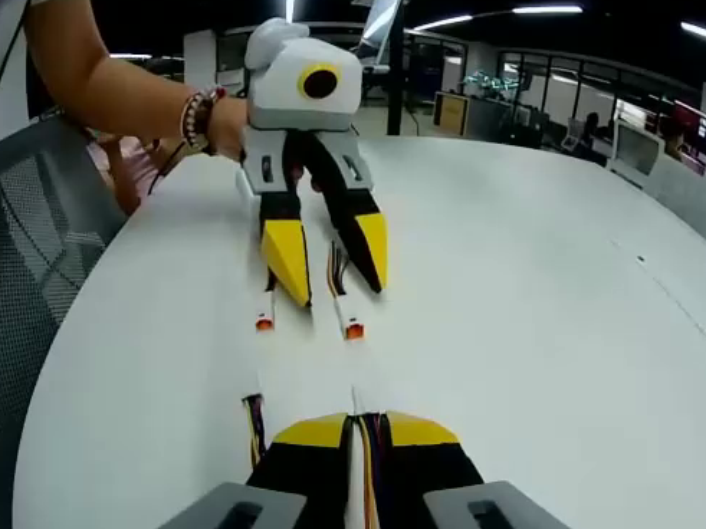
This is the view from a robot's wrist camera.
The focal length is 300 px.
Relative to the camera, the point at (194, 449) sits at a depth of 102 millimetres.
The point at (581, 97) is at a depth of 3516 millimetres.
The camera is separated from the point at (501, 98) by 4248 millimetres.
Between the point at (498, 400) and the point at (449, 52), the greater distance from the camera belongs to the point at (449, 52).
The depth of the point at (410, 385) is 136 millimetres.
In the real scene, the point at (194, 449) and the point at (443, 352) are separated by 133 millimetres, point to point.
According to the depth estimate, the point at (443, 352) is 152 millimetres from the camera.
